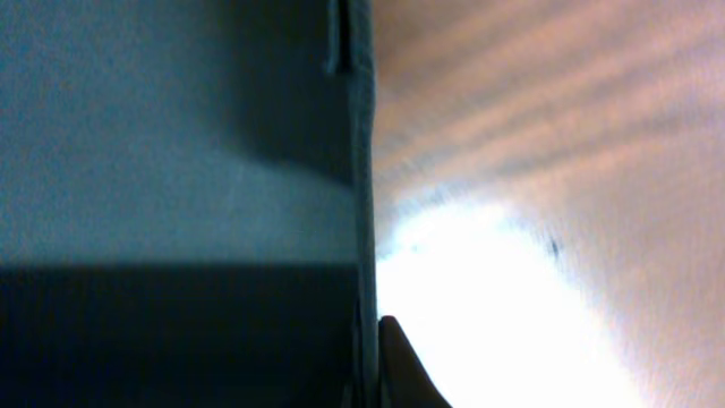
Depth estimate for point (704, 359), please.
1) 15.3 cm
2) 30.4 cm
1

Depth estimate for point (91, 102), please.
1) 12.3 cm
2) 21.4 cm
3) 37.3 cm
1

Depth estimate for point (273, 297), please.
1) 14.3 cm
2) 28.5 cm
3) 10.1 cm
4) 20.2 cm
1

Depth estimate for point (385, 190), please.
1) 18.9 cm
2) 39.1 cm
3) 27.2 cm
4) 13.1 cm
4

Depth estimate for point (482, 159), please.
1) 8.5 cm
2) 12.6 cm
2

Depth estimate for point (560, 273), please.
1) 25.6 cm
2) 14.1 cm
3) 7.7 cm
2

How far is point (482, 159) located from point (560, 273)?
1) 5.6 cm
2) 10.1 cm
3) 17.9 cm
1

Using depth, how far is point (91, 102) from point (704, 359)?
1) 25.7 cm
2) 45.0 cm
1

